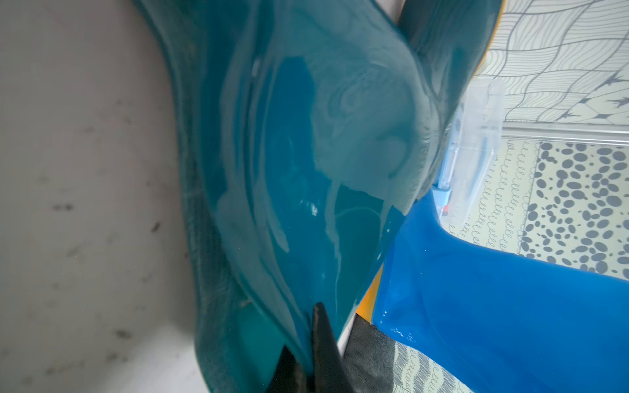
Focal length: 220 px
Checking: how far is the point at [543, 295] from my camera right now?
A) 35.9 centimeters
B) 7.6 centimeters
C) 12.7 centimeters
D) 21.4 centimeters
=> D) 21.4 centimeters
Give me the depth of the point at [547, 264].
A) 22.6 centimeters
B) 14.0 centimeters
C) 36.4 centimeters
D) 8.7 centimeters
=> A) 22.6 centimeters
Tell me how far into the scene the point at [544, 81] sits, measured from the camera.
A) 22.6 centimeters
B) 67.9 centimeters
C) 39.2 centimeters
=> C) 39.2 centimeters
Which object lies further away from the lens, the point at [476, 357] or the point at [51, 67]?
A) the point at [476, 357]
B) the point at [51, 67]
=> A) the point at [476, 357]
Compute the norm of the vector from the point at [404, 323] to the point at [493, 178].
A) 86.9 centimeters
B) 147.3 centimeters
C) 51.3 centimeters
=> C) 51.3 centimeters
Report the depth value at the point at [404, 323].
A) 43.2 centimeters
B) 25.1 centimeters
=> B) 25.1 centimeters
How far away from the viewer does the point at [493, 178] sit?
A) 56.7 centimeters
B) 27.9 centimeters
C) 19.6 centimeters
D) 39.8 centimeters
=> A) 56.7 centimeters
